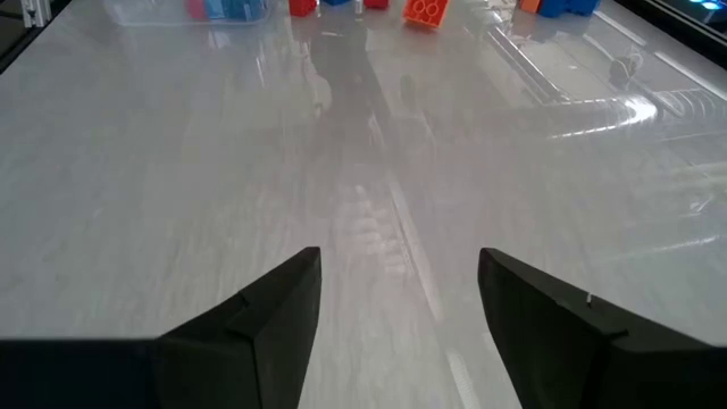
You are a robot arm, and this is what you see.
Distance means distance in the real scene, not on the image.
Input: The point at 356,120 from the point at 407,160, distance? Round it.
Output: 6 centimeters
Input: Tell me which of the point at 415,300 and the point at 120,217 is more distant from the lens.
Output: the point at 120,217
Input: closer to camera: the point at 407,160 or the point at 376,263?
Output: the point at 376,263
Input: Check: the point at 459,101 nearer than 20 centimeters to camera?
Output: no
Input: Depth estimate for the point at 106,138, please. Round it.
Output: 30 centimeters
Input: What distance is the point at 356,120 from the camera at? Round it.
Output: 32 centimeters
